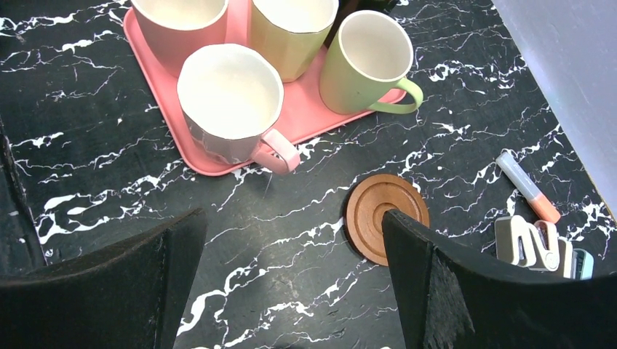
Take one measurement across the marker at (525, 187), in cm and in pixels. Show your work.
Actual span ≈ 11.7 cm
Edge pixels: (499, 155), (555, 222)
Span in the image = √((555 - 499)² + (222 - 155)²) = 87 px
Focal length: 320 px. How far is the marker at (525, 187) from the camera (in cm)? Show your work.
Depth = focal length × actual span / span in the image = 320 × 11.7 / 87 = 43.0 cm
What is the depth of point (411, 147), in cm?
41.9
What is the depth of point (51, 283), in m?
0.060
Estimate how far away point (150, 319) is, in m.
0.097
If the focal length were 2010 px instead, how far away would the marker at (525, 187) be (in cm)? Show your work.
Depth = focal length × actual span / span in the image = 2010 × 11.7 / 87 = 270.3 cm
